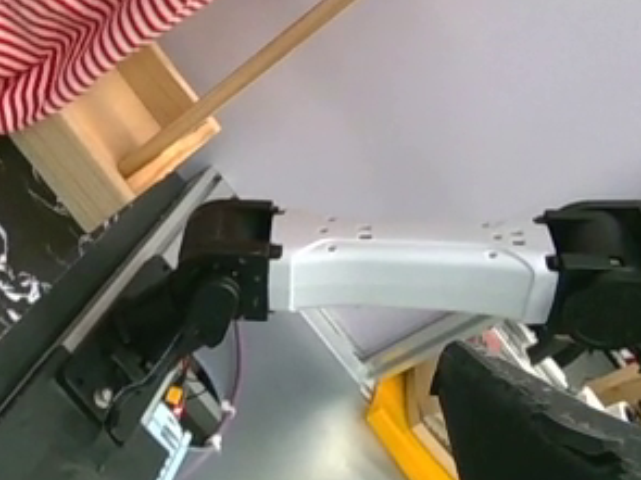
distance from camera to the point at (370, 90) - 87.6 cm
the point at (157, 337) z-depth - 62.6 cm
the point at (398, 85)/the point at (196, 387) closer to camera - the point at (196, 387)
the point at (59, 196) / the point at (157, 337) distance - 15.5 cm
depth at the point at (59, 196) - 68.2 cm
